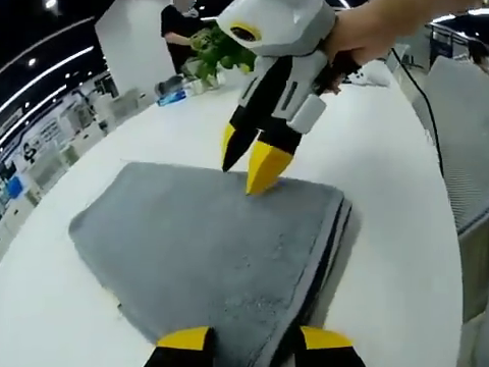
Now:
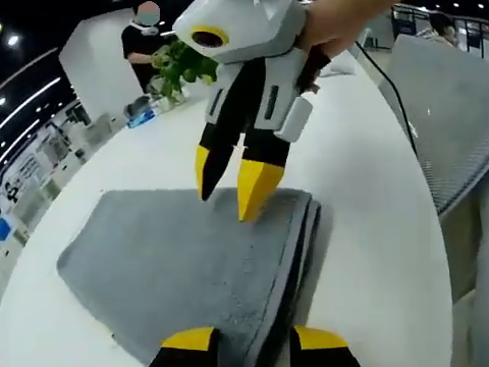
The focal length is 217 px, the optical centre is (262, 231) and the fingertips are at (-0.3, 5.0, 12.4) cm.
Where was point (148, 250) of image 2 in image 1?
[165, 224]
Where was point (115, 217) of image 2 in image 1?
[134, 188]
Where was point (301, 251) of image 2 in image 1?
[331, 245]
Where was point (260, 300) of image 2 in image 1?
[287, 287]
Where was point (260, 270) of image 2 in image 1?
[288, 257]
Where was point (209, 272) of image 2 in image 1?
[228, 255]
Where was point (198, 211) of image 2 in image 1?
[221, 192]
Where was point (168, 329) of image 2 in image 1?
[179, 308]
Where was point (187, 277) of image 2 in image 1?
[204, 257]
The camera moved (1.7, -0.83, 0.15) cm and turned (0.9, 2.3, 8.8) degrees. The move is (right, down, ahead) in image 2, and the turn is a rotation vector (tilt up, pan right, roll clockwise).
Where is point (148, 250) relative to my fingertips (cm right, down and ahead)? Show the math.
Match in image 1: (165, 224)
Lens distortion: too large to triangulate
Depth by eye ≈ 20.5 cm
Right of the camera ≈ -12.1 cm
Down from the camera ≈ 2.0 cm
Offset = (right, down, depth) - fingertips = (-12.1, 2.0, 20.5) - (-0.3, 5.0, 12.4) = (-11.8, -3.0, 8.1) cm
Between the fingers? no
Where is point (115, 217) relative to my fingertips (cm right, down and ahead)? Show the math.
Match in image 1: (134, 188)
Lens distortion: too large to triangulate
Depth by eye ≈ 26.7 cm
Right of the camera ≈ -21.9 cm
Down from the camera ≈ -2.0 cm
Offset = (right, down, depth) - fingertips = (-21.9, -2.0, 26.7) - (-0.3, 5.0, 12.4) = (-21.6, -7.0, 14.3) cm
Between the fingers? no
